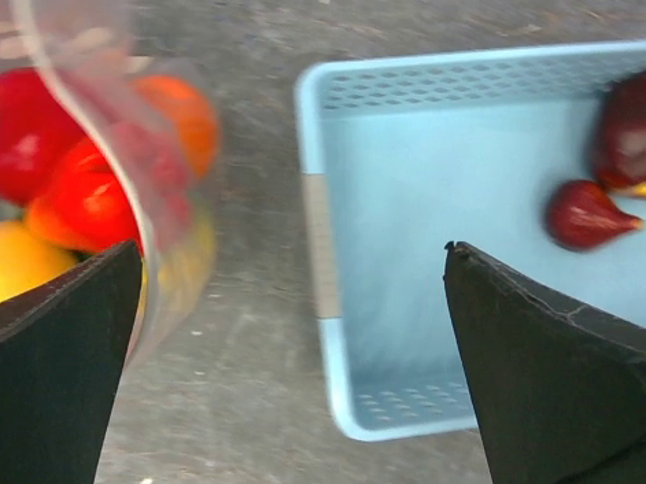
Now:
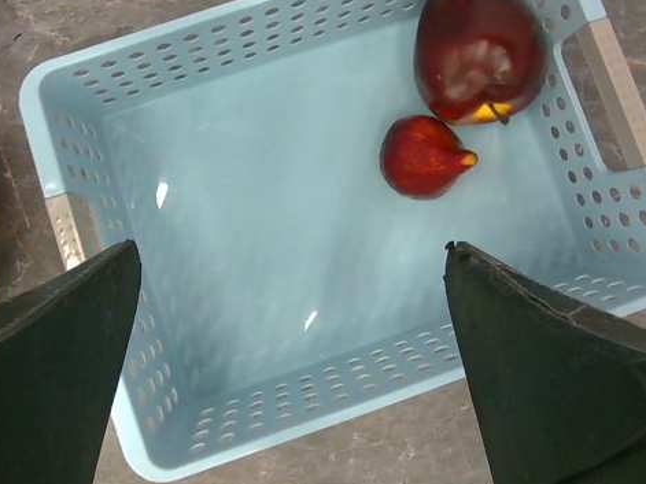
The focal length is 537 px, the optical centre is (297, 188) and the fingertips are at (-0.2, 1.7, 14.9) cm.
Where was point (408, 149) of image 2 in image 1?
[580, 204]
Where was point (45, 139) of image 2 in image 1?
[313, 127]
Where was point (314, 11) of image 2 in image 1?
[512, 76]
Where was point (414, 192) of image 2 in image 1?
[575, 242]
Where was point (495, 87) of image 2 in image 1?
out of view
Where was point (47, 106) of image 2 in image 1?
[318, 100]
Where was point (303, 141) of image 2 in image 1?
[477, 180]
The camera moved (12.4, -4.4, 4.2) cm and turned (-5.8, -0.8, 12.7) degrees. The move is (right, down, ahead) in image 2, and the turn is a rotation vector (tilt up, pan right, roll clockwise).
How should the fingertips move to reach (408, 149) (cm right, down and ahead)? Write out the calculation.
Same point in image 1: (580, 204)
Lens distortion: small
With the camera's turn undone = (580, 204) rotated by (5.8, 0.8, -12.7) degrees = (582, 85)
Parallax in x = 582 − 408 = 174 px
Pixels from centre = 582 − 297 = 285 px
Depth = (focal length × move right − pixels from centre × move ahead) ÷ parallax = (537 × 12.4 − 285 × 4.2) ÷ 174 = (6658.8 − 1197) ÷ 174 = 5461.8 ÷ 174 = 31.4 cm
Right of the camera = (x − centre x) × depth ÷ focal length = (408 − 297) × 31.4 ÷ 537 = 6.5 cm
Down from the camera = (y − centre y) × depth ÷ focal length = (149 − 188) × 31.4 ÷ 537 = -2.3 cm
Offset = (right, down, depth) − fingertips = (6.5, -2.3, 31.4) − (-0.2, 1.7, 14.9) = (6.7, -4.0, 16.5) cm
Would the fingertips close on that exact spot? no
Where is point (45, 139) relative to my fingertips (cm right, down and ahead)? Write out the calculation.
Same point in image 1: (313, 127)
Lens distortion: small
With the camera's turn undone = (313, 127) rotated by (5.8, 0.8, -12.7) degrees = (301, 69)
Parallax in x = 301 − 45 = 256 px
Pixels from centre = 301 − 297 = 4 px
Depth = (focal length × move right − pixels from centre × move ahead) ÷ parallax = (537 × 12.4 − 4 × 4.2) ÷ 256 = (6658.8 − 16.8) ÷ 256 = 6642 ÷ 256 = 25.9 cm
Right of the camera = (x − centre x) × depth ÷ focal length = (45 − 297) × 25.9 ÷ 537 = -12.2 cm
Down from the camera = (y − centre y) × depth ÷ focal length = (139 − 188) × 25.9 ÷ 537 = -2.4 cm
Offset = (right, down, depth) − fingertips = (-12.2, -2.4, 25.9) − (-0.2, 1.7, 14.9) = (-12.0, -4.1, 11.0) cm
Would the fingertips close on that exact spot? no
